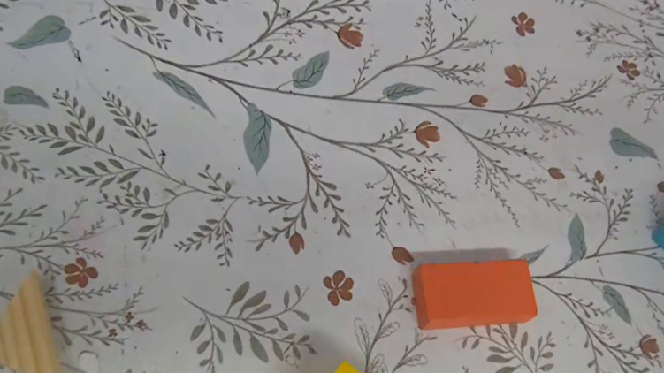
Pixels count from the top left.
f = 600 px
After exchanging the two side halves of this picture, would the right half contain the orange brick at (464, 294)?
No.

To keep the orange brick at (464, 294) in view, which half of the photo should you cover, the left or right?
Left.

